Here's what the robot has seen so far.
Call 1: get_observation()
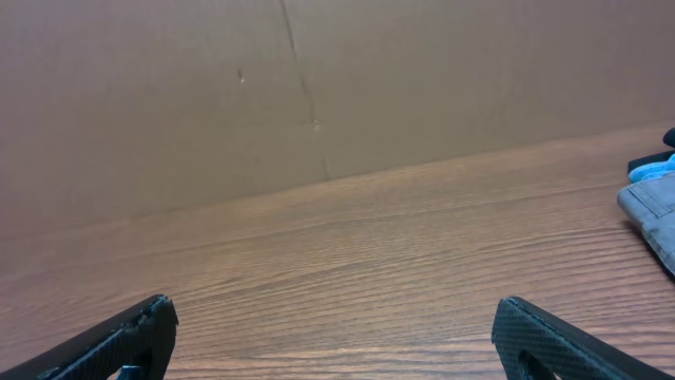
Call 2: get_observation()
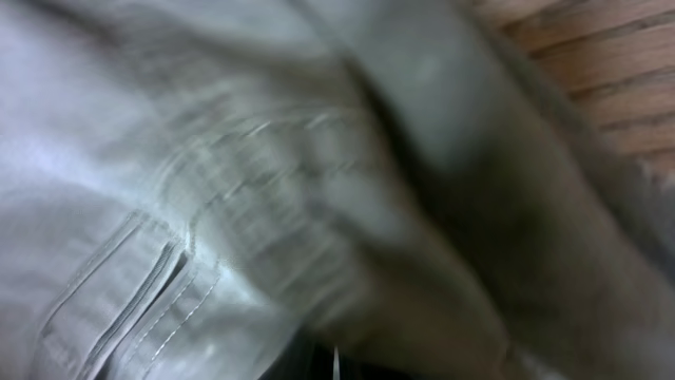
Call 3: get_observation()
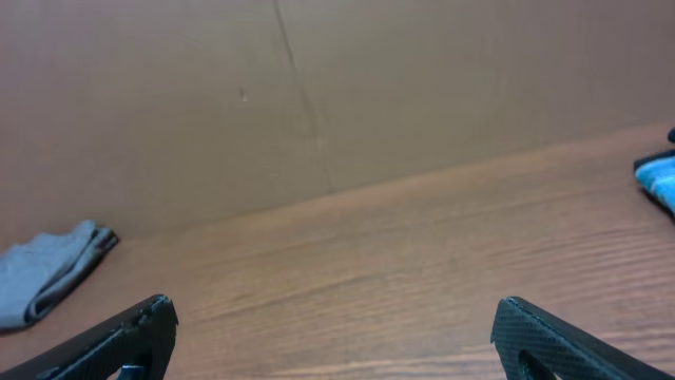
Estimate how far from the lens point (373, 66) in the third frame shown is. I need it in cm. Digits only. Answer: 55.1
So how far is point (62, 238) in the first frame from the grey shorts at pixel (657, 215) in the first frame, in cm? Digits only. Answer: 97.4
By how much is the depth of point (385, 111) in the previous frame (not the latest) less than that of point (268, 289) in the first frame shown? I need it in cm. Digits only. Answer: 31.2
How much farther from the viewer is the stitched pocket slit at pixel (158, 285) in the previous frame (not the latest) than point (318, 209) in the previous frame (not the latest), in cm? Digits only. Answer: 2.7
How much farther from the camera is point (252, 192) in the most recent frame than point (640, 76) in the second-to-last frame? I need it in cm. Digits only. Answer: 59.2
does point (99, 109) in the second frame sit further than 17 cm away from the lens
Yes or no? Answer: No
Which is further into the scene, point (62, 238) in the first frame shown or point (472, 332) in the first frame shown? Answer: point (62, 238) in the first frame shown
